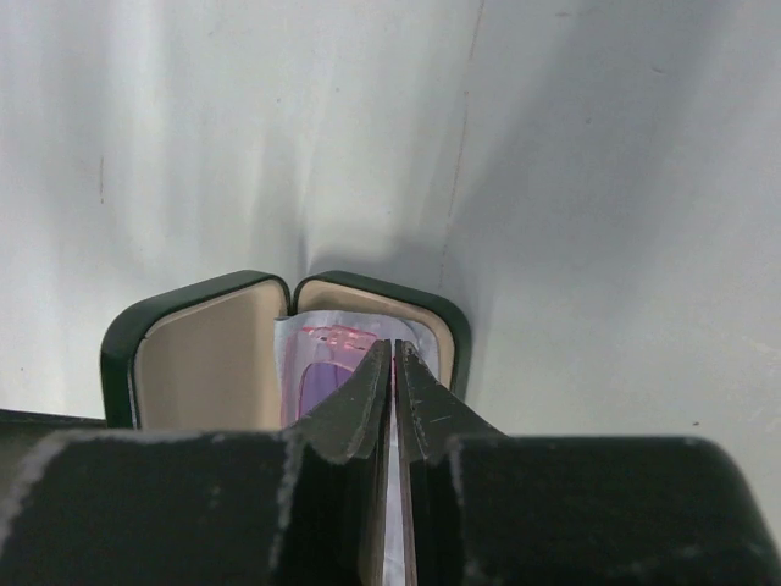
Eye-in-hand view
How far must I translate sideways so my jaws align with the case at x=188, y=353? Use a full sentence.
Laterally, the case at x=188, y=353 lies away from the gripper tips by 61 millimeters to the left.

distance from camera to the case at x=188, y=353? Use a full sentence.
From where the picture was taken, the case at x=188, y=353 is about 143 millimeters away.

